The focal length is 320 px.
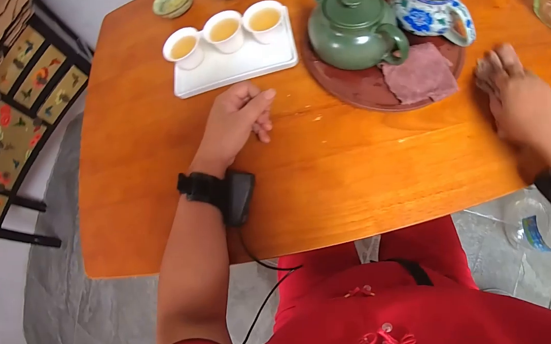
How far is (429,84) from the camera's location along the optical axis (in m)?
0.380

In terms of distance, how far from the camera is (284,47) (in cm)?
46.0

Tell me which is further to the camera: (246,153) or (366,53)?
(246,153)

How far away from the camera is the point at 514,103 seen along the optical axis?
0.295 m

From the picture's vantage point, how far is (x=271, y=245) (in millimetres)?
400

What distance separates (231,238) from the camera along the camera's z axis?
1.344 feet

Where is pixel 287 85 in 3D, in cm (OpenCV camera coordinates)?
(1.5, -12.7, 45.8)

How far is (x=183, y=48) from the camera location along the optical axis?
44.8 centimetres

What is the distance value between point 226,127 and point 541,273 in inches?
50.76

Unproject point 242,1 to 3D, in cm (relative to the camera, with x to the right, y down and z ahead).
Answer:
(-7.2, -31.1, 52.6)

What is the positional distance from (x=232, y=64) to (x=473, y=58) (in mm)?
381

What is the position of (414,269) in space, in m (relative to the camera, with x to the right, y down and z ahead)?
(0.206, 0.153, 0.433)

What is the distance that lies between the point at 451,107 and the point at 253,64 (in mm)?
302

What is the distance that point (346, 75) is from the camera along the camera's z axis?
417mm

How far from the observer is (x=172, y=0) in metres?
0.541

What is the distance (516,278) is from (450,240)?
758mm

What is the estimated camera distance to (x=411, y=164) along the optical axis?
0.390 m

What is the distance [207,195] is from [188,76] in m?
0.211

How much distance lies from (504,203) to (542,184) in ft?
2.706
